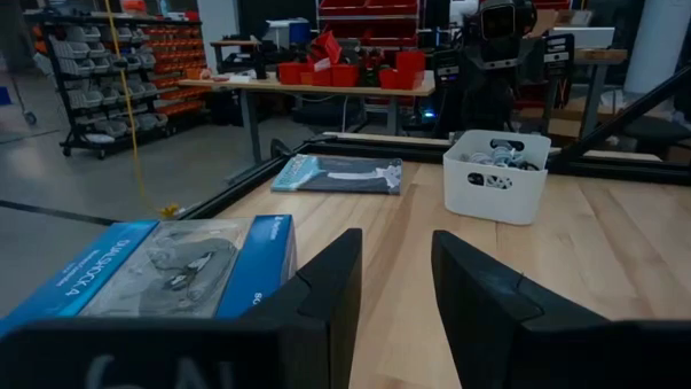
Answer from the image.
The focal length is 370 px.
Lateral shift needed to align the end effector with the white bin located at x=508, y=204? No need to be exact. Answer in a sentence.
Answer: The lateral move that lines the hand up with the white bin located at x=508, y=204 is 17 cm right.
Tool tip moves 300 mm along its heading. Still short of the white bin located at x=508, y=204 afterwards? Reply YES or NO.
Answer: YES
